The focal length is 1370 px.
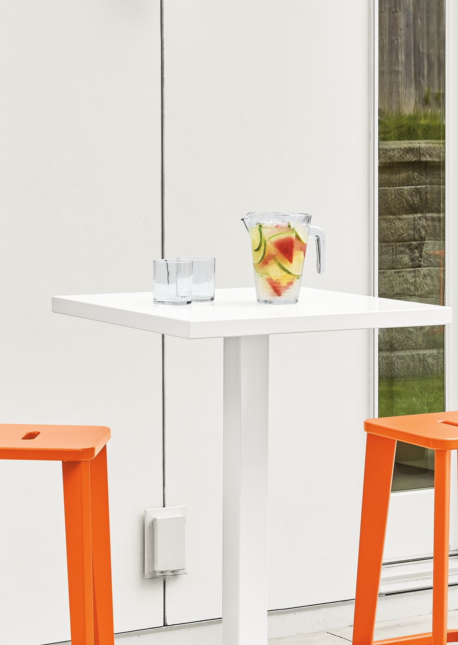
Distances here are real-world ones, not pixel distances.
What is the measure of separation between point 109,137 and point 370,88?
744mm

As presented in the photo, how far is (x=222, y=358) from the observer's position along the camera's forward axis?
3439 millimetres

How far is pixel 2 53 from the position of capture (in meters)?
3.19

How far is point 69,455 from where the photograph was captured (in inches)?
95.0

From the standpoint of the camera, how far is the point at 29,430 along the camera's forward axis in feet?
8.51

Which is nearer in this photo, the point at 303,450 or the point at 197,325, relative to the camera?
the point at 197,325

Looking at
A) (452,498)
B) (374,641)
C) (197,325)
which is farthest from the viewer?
(452,498)

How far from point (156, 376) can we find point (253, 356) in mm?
1005

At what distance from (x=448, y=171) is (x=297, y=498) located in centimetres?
106

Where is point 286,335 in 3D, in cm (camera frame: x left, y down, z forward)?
(-15, 3, 358)

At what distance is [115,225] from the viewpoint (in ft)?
10.9

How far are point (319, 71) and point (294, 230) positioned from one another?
1304 millimetres

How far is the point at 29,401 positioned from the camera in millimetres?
3269

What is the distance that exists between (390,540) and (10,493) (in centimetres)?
115

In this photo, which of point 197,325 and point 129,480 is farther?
point 129,480

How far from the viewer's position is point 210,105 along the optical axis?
342 cm

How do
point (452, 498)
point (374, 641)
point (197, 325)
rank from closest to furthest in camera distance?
point (197, 325)
point (374, 641)
point (452, 498)

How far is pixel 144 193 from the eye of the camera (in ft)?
11.0

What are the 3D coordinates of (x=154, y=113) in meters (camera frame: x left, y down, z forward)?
(0.18, -0.51, 3.36)

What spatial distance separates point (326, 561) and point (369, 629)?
2.92ft

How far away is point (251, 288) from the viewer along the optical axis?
2.85 metres

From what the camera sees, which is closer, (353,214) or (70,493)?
(70,493)

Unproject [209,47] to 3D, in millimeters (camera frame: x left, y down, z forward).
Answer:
(48, -683, 3412)
